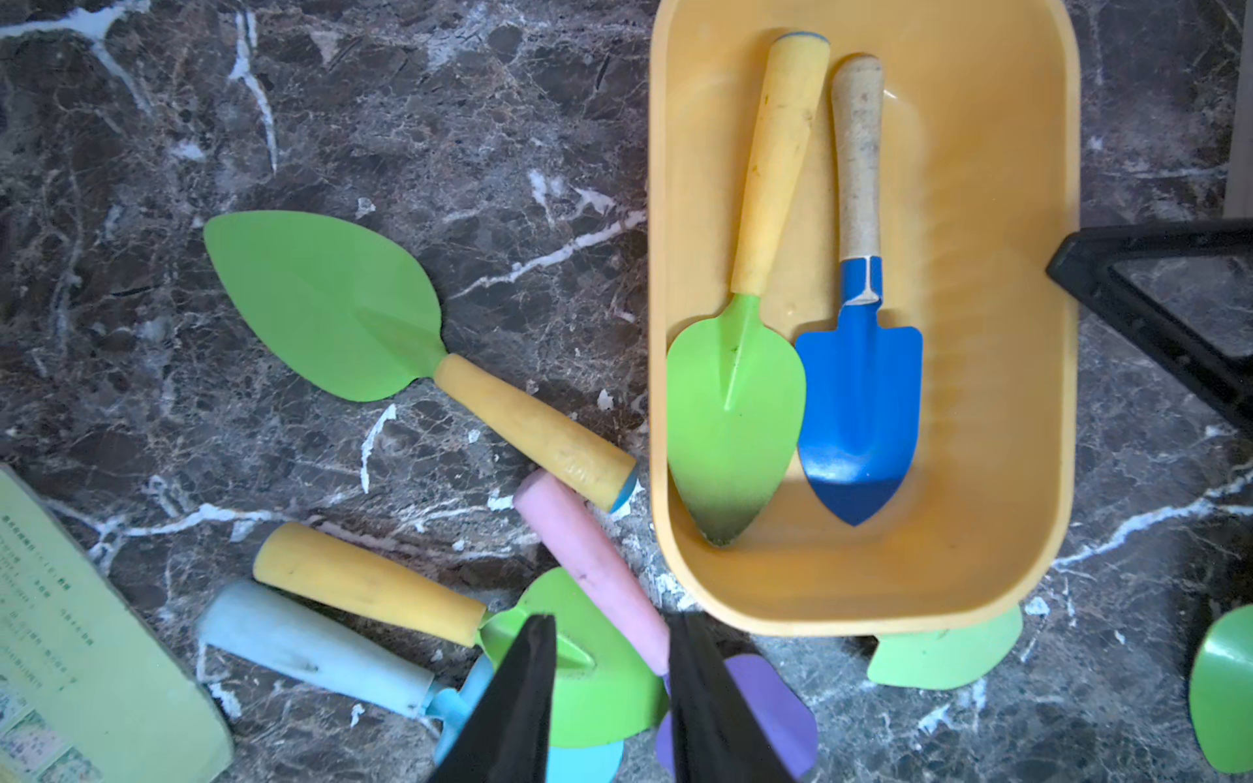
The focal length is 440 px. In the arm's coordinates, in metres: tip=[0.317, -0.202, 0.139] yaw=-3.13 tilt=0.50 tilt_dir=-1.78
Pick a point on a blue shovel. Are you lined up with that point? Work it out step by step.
Blue shovel: pixel (857, 406)
Where the gripper would land: (585, 513)
Offset right in the picture ~ 0.136 m
Offset up in the picture ~ 0.044 m
Picture right, in the arm's axes = (cos(yaw), sin(yaw)) = (cos(-3.13), sin(-3.13)) = (-1.000, -0.012)
Picture up, in the arm's axes = (-sin(yaw), cos(yaw)) = (0.012, -1.000)
Move = offset right * picture right + offset up * picture up = 0.136 * (-1.000, -0.012) + 0.044 * (0.012, -1.000) = (-0.135, -0.046) m
Target = tip + move = (0.317, -0.202) + (-0.135, -0.046) = (0.182, -0.248) m
Length of the move = sqrt((-0.135)**2 + (-0.046)**2) = 0.143 m
Lined up (within 0.02 m)? 0.143 >= 0.02, so no
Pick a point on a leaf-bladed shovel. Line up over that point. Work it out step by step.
Leaf-bladed shovel: pixel (325, 305)
Where the gripper would land: (585, 513)
Offset right in the picture ~ -0.118 m
Offset up in the picture ~ 0.089 m
Picture right, in the arm's axes = (cos(yaw), sin(yaw)) = (cos(-3.13), sin(-3.13)) = (-1.000, -0.012)
Picture up, in the arm's axes = (-sin(yaw), cos(yaw)) = (0.012, -1.000)
Move = offset right * picture right + offset up * picture up = -0.118 * (-1.000, -0.012) + 0.089 * (0.012, -1.000) = (0.119, -0.088) m
Target = tip + move = (0.317, -0.202) + (0.119, -0.088) = (0.436, -0.290) m
Length of the move = sqrt(0.119**2 + (-0.088)**2) = 0.148 m
Lined up to begin with (within 0.02 m)? 0.148 >= 0.02, so no
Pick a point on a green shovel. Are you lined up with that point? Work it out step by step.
Green shovel: pixel (735, 406)
Where the gripper would land: (585, 513)
Offset right in the picture ~ 0.076 m
Offset up in the picture ~ 0.044 m
Picture right, in the arm's axes = (cos(yaw), sin(yaw)) = (cos(-3.13), sin(-3.13)) = (-1.000, -0.012)
Picture up, in the arm's axes = (-sin(yaw), cos(yaw)) = (0.012, -1.000)
Move = offset right * picture right + offset up * picture up = 0.076 * (-1.000, -0.012) + 0.044 * (0.012, -1.000) = (-0.075, -0.045) m
Target = tip + move = (0.317, -0.202) + (-0.075, -0.045) = (0.242, -0.247) m
Length of the move = sqrt((-0.075)**2 + (-0.045)**2) = 0.087 m
Lined up (within 0.02 m)? 0.087 >= 0.02, so no
